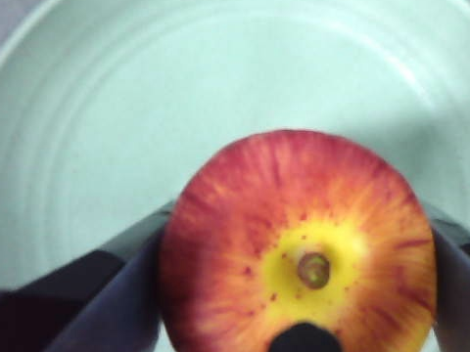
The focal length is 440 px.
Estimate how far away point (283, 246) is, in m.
0.094
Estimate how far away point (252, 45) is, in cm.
18.0
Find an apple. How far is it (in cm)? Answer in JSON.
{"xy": [297, 228], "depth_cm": 9.5}
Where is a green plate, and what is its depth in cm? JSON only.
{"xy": [223, 30], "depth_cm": 18.2}
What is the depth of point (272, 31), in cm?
18.1
